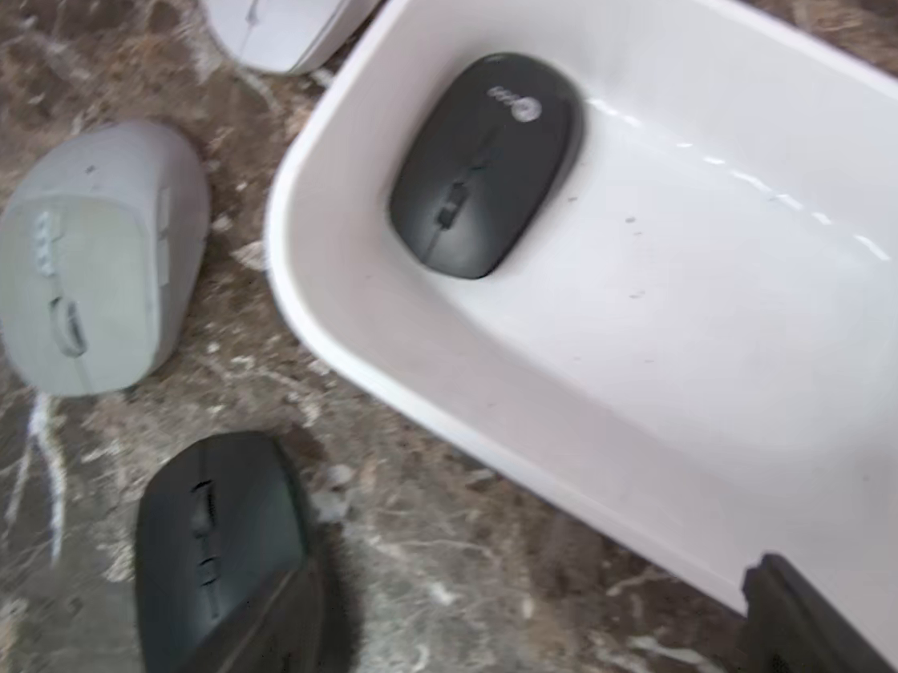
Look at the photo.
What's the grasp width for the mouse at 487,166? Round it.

roughly 6 cm

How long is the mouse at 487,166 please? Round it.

roughly 9 cm

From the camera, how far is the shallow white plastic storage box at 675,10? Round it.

roughly 20 cm

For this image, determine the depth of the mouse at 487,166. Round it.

roughly 21 cm

